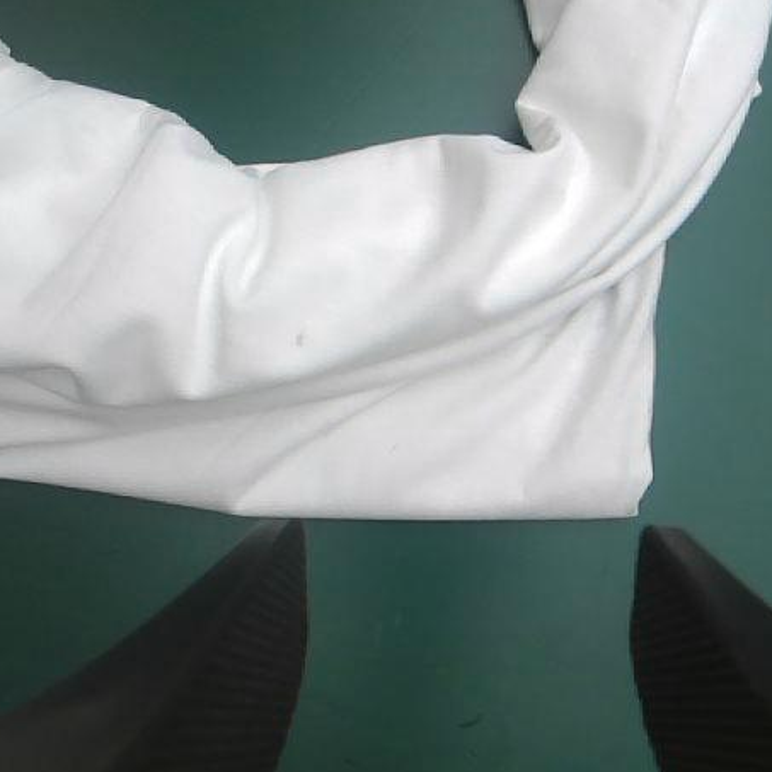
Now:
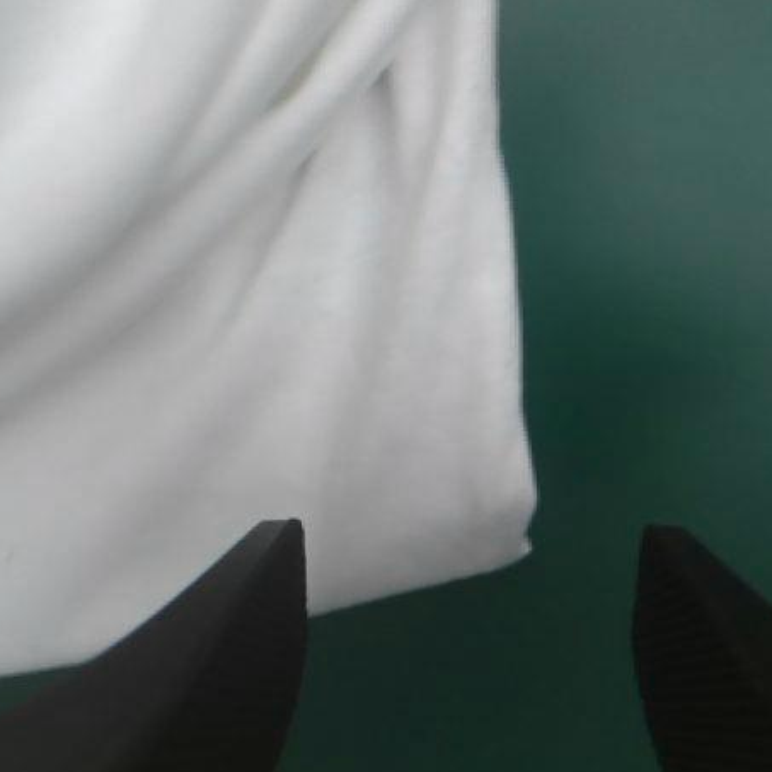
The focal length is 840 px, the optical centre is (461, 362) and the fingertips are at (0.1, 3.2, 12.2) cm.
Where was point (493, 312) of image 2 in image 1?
[644, 386]
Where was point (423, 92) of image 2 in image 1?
[632, 293]
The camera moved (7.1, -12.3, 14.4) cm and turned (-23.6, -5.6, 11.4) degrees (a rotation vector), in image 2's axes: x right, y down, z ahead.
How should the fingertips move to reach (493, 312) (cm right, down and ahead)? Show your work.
In image 1: (644, 386)
Lens distortion: small
Corrected for the turn = (644, 386) rotated by (23.6, 5.6, -11.4) degrees = (717, -31)
Disparity in y = -31 − 312 = -343 px
Pixels from centre = -31 − 362 = -393 px
Depth = (focal length × move down − pixels from centre × move ahead) / disparity = (840 × (-12.3) − (-393) × 14.4) / (-343) = (-10332 − (-5659.2)) / (-343) = -4672.8 / (-343) = 13.6 cm
Right of the camera = (x − centre x) × depth / focal length = (493 − 461) × 13.6 / 840 = 0.5 cm
Down from the camera = (y − centre y) × depth / focal length = (312 − 362) × 13.6 / 840 = -0.8 cm
From the fingertips = (right, down, depth) − fingertips = (0.5, -0.8, 13.6) − (0.1, 3.2, 12.2) = (0.4, -4.0, 1.4) cm
Is that point where the fingertips would close? no
